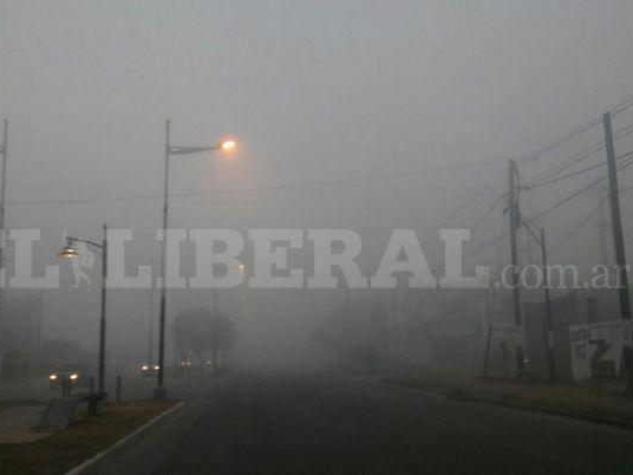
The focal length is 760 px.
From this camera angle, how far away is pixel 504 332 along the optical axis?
189 ft

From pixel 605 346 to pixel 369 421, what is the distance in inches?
973

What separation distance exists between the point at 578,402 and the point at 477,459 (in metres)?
13.6

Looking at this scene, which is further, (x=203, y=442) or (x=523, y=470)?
(x=203, y=442)

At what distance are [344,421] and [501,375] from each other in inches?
1263

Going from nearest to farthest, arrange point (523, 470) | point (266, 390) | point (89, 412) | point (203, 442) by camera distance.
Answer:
point (523, 470) < point (203, 442) < point (89, 412) < point (266, 390)

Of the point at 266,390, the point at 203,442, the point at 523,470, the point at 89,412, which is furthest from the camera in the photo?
the point at 266,390

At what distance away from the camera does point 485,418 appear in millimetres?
20057

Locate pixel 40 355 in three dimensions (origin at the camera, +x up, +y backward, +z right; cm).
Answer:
(-1207, -7739, -2832)

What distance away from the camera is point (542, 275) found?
45156 mm

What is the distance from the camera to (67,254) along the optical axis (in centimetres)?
2494

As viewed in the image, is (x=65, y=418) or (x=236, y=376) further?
(x=236, y=376)

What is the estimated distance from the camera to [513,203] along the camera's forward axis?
138ft

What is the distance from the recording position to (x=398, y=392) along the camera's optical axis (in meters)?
34.3

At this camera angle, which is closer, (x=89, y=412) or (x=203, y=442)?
(x=203, y=442)

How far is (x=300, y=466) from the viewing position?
11.6m

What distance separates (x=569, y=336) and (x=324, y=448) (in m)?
34.4

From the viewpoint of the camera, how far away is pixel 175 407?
2515 centimetres

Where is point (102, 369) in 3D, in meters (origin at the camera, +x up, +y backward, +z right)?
(-4.78, -27.42, -7.77)

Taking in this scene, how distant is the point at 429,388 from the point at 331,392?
521 centimetres

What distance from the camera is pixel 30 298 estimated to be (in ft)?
258

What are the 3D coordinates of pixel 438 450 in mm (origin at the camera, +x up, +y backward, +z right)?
(-3647, -13191, 2087)

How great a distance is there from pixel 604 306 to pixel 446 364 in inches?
655
